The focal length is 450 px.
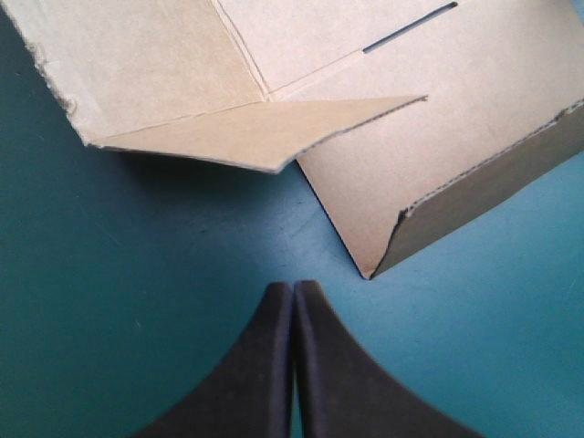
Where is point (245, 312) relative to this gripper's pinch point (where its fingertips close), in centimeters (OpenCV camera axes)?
(-2.3, 2.4, 9.8)

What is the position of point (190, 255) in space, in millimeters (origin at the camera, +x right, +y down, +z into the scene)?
(-48, 29, 219)

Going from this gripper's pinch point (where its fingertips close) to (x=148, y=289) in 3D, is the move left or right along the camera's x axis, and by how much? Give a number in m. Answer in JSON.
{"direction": "left", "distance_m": 0.068}

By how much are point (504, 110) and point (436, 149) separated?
4.3cm

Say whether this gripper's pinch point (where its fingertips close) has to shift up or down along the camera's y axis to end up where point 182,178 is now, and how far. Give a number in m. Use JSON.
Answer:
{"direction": "up", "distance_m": 0.041}

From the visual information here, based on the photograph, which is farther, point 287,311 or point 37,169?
point 37,169

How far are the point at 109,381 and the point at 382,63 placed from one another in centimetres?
20.6

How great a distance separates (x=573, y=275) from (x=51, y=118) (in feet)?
0.892

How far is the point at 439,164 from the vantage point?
0.770 feet

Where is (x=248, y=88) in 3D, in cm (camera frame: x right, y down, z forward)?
(-2.0, -5.5, 22.9)

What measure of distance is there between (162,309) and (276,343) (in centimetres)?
14.4

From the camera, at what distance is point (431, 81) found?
240mm

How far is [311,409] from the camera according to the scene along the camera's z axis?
65 mm

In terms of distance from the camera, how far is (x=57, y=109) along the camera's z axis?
22.2 cm

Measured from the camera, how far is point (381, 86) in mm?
237

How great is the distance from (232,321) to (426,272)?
0.099 metres

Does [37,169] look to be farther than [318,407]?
Yes

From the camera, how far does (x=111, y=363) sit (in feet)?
0.692

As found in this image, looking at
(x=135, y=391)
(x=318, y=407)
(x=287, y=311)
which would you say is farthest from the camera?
(x=135, y=391)

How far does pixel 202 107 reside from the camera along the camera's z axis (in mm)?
221

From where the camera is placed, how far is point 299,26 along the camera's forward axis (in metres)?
0.237

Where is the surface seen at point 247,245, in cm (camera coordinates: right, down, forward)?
(-2.0, 2.4, 22.2)

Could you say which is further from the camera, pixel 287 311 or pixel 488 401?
pixel 488 401

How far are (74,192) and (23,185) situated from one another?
0.077ft

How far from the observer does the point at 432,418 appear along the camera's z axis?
61 mm

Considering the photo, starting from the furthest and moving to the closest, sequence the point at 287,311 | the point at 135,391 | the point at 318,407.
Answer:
the point at 135,391
the point at 287,311
the point at 318,407

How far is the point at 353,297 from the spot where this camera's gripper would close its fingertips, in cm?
10.9
